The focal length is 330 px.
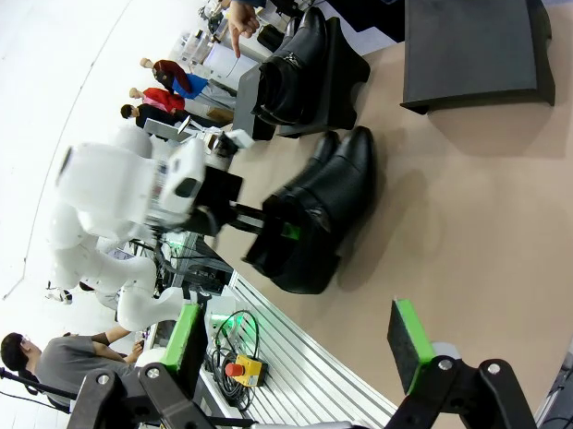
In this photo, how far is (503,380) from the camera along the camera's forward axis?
77mm

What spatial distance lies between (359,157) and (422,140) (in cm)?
10.5

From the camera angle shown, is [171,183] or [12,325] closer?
[171,183]

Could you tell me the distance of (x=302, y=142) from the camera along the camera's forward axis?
816 millimetres

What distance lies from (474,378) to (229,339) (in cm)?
106.4

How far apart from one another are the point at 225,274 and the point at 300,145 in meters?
1.717

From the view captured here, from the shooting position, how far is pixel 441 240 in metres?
0.395

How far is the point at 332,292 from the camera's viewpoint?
21.34 inches

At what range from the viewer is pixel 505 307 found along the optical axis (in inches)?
11.43

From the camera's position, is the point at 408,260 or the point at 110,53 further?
the point at 110,53

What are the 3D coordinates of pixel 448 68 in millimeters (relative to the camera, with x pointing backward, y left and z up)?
(-373, -212, 191)

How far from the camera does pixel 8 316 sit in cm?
246.2

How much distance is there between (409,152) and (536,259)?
0.881 feet

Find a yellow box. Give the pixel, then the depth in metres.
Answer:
[243, 370], 0.845 metres

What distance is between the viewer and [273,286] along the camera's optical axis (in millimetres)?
707

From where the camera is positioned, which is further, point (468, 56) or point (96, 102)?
point (96, 102)

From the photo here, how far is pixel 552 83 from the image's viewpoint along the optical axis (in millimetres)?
289

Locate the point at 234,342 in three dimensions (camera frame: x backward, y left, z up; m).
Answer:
(-1.046, 0.173, -0.426)
